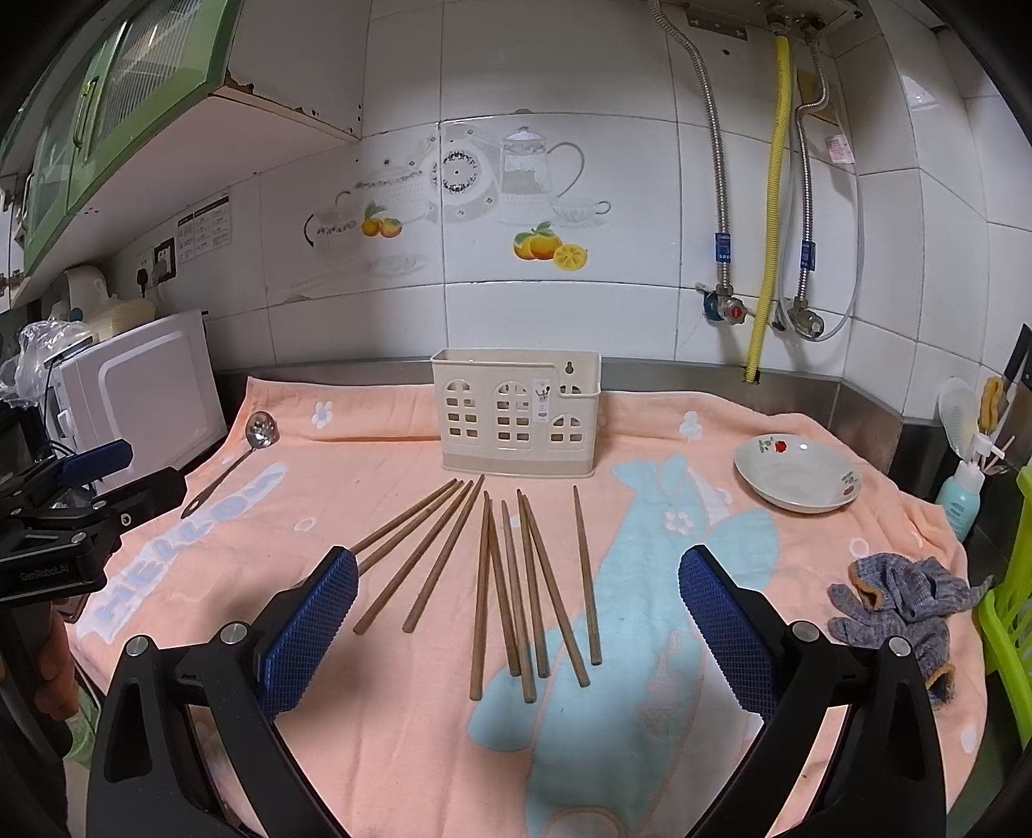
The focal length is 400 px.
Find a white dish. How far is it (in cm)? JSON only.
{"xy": [797, 472], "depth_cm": 43.9}
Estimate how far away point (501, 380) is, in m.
0.43
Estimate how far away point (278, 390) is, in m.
0.58
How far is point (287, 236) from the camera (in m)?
0.51
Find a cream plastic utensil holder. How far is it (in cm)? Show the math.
Location: (514, 411)
Edges: (438, 412), (597, 413)
Size in pixels = sqrt((597 - 438)^2 + (413 - 412)^2) = 159 px
Real size: about 18.7 cm
Distance = focal length * real size / size in pixels = 400 * 18.7 / 159 = 47.0 cm
